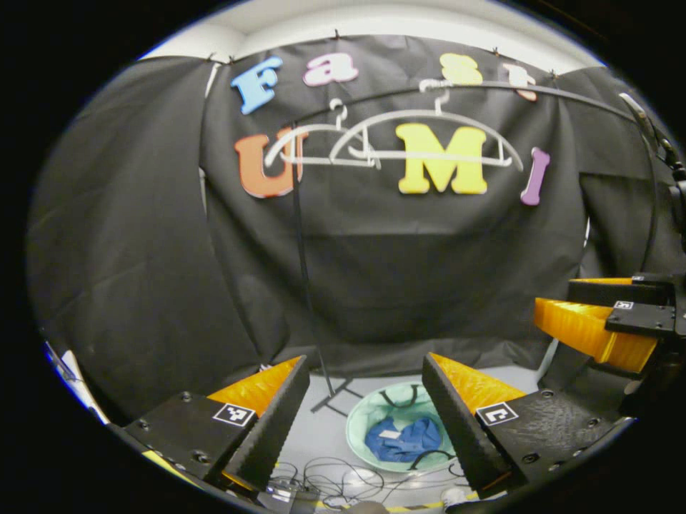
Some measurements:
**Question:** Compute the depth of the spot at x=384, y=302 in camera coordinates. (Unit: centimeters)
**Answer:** About 85.9 centimetres.

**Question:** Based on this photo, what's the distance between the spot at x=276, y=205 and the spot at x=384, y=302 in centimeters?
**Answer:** About 58.6 centimetres.

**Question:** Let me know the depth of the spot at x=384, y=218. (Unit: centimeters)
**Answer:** About 76.0 centimetres.

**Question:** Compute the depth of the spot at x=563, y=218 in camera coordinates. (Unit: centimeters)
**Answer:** About 58.3 centimetres.

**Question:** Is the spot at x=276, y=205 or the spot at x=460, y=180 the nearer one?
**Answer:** The spot at x=460, y=180.

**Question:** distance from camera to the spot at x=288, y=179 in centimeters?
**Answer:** About 77.6 centimetres.

